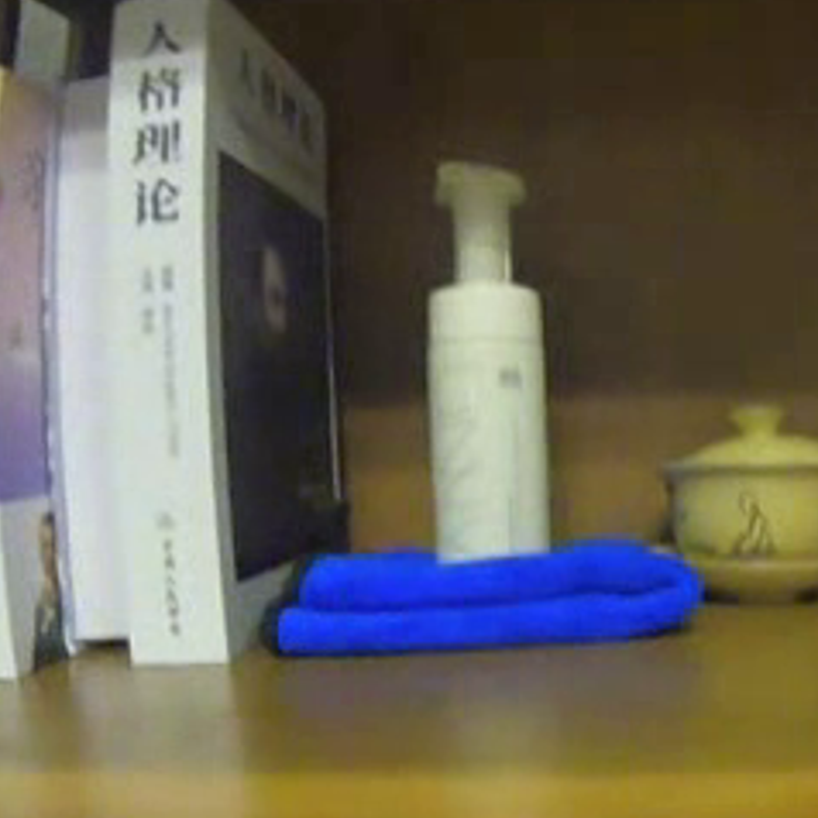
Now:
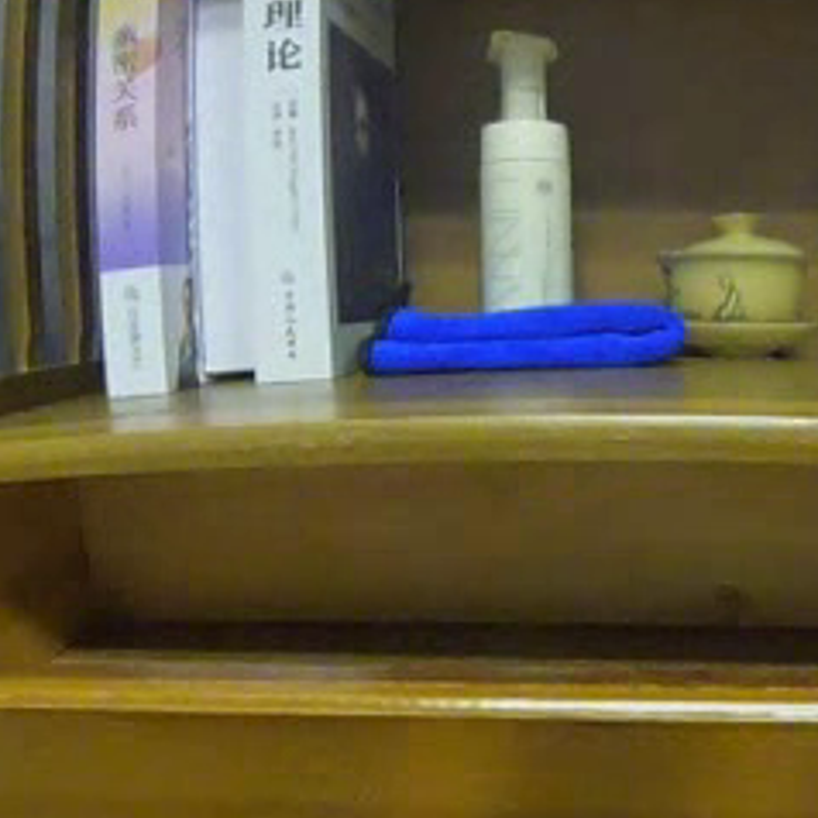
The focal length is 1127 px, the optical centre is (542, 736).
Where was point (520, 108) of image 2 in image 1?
[479, 268]
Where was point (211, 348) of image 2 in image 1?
[81, 607]
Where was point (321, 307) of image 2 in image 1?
[211, 560]
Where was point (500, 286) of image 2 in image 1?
[455, 517]
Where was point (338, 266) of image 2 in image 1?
[234, 500]
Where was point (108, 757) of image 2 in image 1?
moved
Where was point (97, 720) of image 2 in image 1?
moved
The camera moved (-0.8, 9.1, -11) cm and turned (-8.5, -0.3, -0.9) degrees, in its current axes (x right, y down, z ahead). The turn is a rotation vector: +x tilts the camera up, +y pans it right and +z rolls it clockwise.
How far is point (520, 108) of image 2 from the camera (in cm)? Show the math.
Match in image 1: (479, 268)
Lens distortion: too large to triangulate
Estimated depth ≈ 45.8 cm
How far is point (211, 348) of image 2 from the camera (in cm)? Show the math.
Match in image 1: (81, 607)
Lens distortion: too large to triangulate
Estimated depth ≈ 46.0 cm
